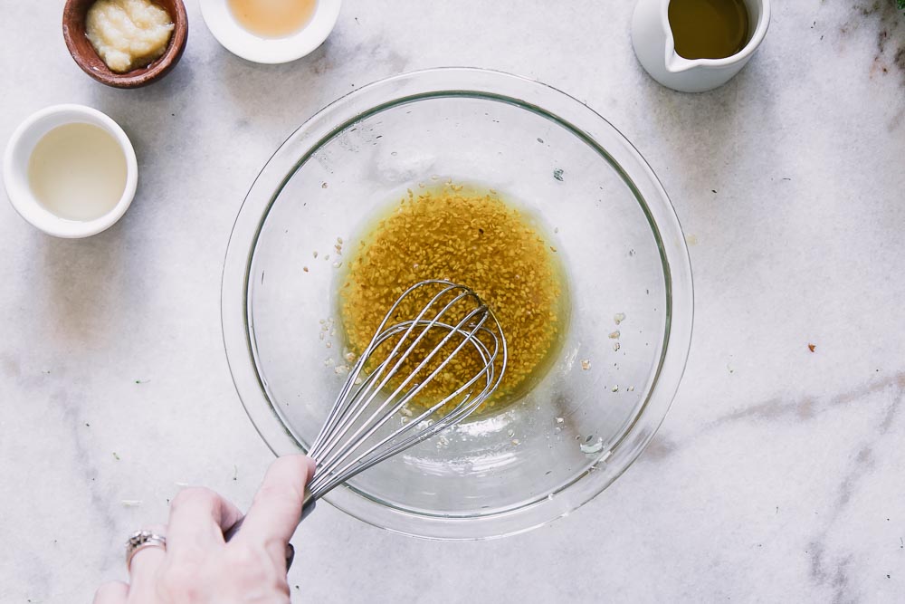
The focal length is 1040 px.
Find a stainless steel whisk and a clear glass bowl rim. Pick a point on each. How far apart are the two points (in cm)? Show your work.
Stainless steel whisk: pixel (386, 399), depth ≈ 54.2 cm
Clear glass bowl rim: pixel (579, 129), depth ≈ 53.6 cm
Offset in the image plane ≈ 17.2 cm
Depth offset = 54.2 - 53.6 = 0.6 cm
Distance = √(offset in the image plane² + depth offset²) = √(17.2² + 0.6²) = 17.2 cm
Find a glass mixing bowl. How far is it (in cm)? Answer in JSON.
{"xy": [587, 239], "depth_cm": 56.5}
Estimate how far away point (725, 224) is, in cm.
58.2
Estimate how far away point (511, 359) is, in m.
0.562
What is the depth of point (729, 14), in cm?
56.4
